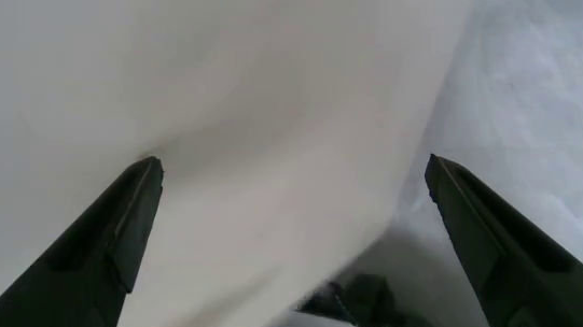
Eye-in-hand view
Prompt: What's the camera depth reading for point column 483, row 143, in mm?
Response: around 641 mm

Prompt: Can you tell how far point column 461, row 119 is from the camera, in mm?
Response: around 650 mm

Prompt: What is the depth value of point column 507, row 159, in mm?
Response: around 630 mm

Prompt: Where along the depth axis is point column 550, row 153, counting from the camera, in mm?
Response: around 602 mm

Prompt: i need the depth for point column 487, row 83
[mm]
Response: around 630 mm

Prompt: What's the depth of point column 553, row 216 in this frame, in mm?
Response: around 598 mm

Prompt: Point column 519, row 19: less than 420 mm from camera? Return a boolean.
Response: false

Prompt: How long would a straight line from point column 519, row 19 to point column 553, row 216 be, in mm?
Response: around 330 mm

